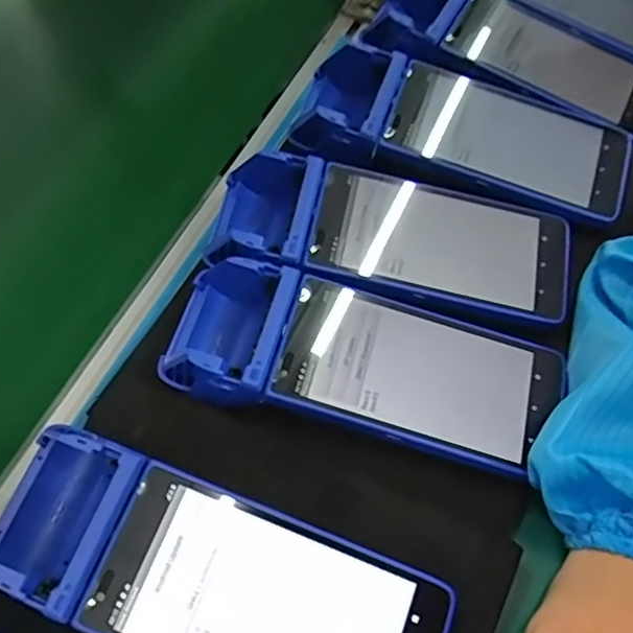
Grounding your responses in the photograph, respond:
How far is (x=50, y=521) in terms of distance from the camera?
335mm

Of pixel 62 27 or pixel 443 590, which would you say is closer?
pixel 443 590

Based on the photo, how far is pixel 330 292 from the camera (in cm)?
36.7

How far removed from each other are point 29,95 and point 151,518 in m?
0.679

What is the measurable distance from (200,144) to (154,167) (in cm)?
8.2

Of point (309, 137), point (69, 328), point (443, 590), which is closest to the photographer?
point (443, 590)

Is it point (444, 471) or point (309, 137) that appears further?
point (309, 137)

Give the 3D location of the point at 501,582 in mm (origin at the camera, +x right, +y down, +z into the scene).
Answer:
(95, 136, 322)

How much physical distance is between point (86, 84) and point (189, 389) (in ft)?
1.863

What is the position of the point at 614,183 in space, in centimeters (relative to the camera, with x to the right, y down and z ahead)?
(19.5, -8.7, 41.4)

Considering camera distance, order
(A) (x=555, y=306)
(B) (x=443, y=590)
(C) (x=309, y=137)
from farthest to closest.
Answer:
(C) (x=309, y=137), (A) (x=555, y=306), (B) (x=443, y=590)

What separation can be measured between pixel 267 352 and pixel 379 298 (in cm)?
7.6

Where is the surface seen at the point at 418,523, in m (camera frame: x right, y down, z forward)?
(0.054, 0.110, 0.333)

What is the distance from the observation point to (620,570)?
30.0cm

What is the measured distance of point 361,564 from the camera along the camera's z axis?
0.303m

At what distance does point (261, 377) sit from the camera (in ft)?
1.097

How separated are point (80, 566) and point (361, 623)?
5.25 inches

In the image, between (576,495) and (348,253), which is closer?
(576,495)

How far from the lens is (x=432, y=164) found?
0.410 metres

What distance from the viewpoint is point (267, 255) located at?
0.377m

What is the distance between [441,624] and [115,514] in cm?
16.3

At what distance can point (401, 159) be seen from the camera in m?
0.416

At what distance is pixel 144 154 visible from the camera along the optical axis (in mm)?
799
